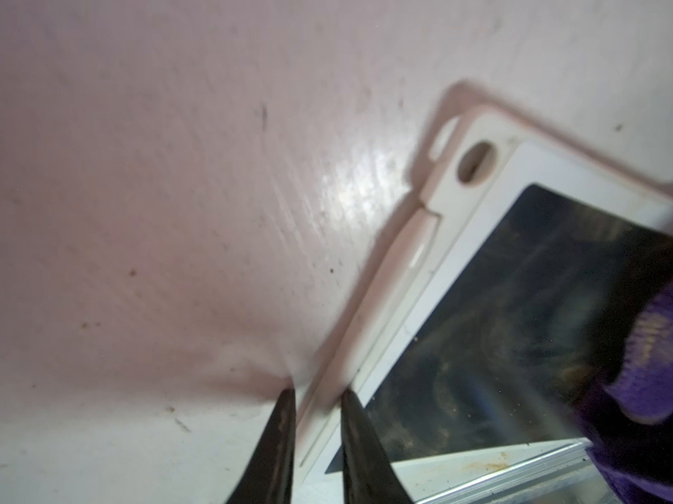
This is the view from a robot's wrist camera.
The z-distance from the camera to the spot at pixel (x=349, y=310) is 82 millimetres.
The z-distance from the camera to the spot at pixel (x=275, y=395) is 98 millimetres.
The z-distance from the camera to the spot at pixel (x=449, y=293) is 82 millimetres.
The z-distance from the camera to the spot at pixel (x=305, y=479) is 127 millimetres.
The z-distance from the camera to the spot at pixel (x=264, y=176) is 53 millimetres.
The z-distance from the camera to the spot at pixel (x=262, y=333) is 79 millimetres.
